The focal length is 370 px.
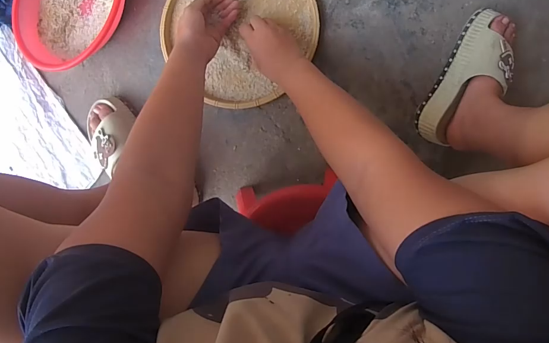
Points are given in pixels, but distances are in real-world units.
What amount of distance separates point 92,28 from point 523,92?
0.836 m

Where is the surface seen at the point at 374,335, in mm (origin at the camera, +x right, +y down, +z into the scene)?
(61, 112, 221)

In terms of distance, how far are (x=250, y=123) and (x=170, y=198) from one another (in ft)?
1.022

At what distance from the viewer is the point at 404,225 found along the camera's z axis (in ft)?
0.874

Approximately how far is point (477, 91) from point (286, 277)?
0.388 metres

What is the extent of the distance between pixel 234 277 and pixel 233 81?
13.87 inches

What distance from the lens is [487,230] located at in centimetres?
20.7

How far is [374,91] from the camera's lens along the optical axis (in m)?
0.590

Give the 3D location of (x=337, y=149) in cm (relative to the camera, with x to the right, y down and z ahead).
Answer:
(6.2, -2.2, 35.6)

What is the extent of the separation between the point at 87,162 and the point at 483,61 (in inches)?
28.17

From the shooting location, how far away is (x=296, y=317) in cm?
25.1

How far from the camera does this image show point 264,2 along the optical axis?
0.569m

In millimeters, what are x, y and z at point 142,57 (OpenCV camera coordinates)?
(-243, -192, 608)

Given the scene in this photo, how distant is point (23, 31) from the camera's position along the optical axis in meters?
0.549

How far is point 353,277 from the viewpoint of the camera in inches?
13.33

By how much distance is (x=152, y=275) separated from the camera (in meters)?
0.263

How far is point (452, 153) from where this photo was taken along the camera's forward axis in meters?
0.583
